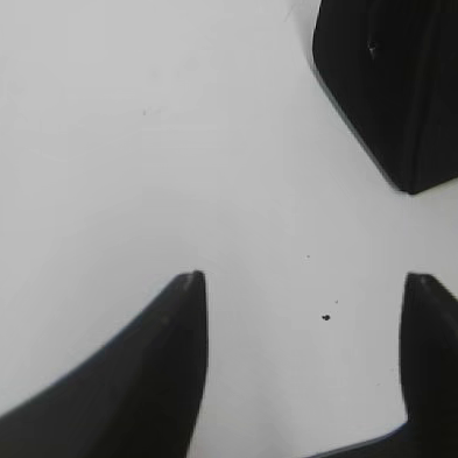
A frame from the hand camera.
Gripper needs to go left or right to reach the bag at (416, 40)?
Right
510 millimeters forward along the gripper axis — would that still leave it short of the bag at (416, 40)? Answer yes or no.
No
